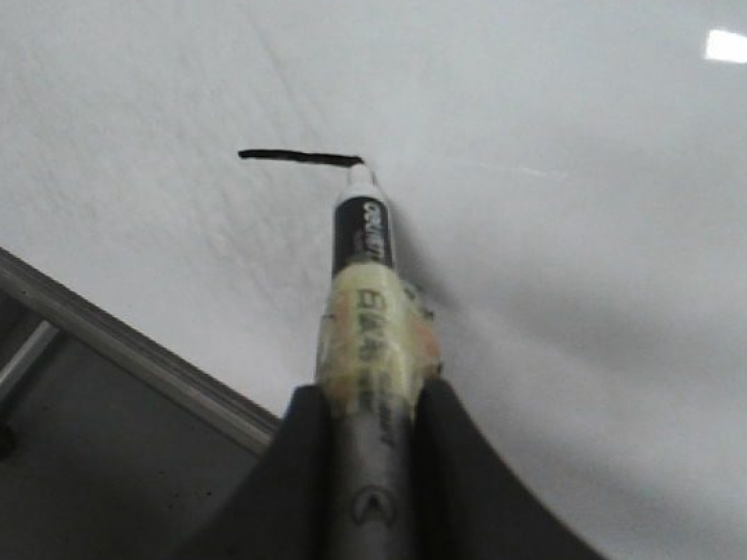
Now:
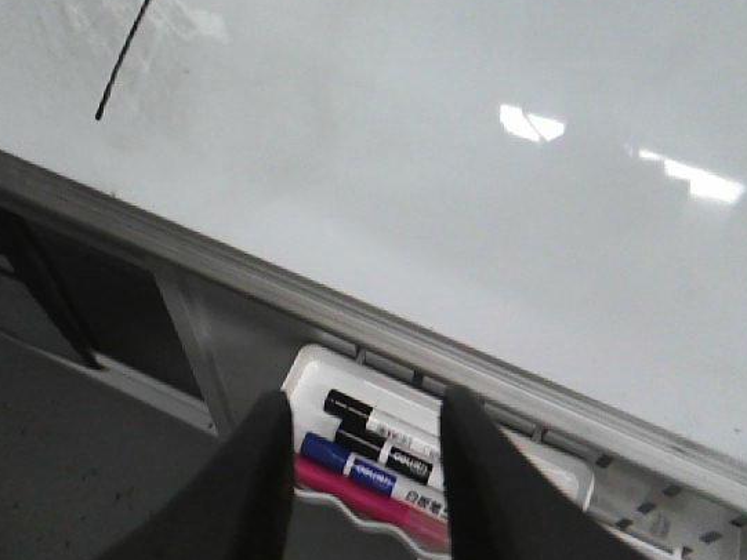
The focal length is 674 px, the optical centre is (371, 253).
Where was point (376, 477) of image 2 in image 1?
out of view
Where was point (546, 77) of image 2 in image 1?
out of view
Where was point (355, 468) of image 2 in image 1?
out of view
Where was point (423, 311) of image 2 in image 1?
out of view
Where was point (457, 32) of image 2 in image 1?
out of view
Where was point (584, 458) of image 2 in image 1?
out of view
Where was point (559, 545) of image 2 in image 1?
on the gripper
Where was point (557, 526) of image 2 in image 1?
on the gripper
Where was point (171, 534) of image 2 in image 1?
on the gripper
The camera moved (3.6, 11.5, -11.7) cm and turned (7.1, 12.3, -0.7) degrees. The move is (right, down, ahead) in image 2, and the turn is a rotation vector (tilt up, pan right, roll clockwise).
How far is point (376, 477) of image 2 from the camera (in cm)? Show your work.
In image 1: out of view, so can't triangulate
Depth ≈ 41.3 cm
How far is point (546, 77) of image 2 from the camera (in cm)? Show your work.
In image 1: out of view, so can't triangulate
Depth ≈ 25.5 cm
